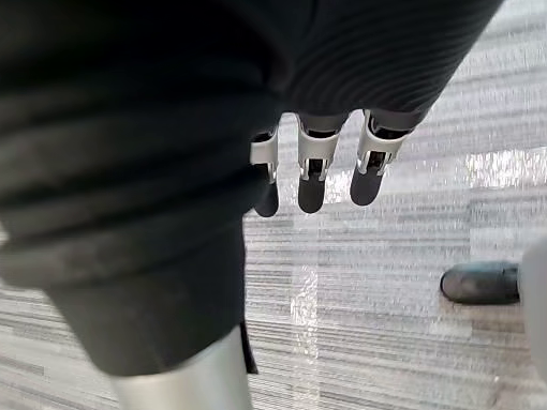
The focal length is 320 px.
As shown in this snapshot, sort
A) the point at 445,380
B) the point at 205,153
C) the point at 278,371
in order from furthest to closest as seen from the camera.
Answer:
the point at 278,371
the point at 445,380
the point at 205,153

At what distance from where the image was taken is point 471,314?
48.4 centimetres

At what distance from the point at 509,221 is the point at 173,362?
56.9cm

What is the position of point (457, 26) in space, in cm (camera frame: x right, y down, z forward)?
(3.7, -3.6, 6.8)

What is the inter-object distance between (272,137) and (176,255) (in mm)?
93

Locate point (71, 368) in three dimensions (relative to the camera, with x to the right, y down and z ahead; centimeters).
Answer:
(-55.3, 44.9, 86.7)

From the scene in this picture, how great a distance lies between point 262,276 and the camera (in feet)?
2.132

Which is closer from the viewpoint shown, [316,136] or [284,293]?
[316,136]

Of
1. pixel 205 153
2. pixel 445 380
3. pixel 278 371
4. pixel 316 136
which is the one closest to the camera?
pixel 205 153

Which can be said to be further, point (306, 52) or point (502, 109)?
point (502, 109)

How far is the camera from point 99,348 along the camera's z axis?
2.33 inches

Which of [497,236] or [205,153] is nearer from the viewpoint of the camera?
[205,153]

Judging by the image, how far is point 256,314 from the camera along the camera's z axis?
642 millimetres

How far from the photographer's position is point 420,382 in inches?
19.50

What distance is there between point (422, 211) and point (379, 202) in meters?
0.071

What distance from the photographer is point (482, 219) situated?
1.642 ft

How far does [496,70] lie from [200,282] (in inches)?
25.24

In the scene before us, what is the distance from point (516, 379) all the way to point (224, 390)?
566mm

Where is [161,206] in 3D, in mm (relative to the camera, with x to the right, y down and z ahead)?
(-17, 0, 51)

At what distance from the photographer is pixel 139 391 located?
6.1 centimetres

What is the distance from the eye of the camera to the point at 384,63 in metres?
0.075

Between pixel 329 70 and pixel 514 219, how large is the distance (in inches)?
21.34

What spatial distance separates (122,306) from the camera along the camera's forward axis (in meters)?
0.055
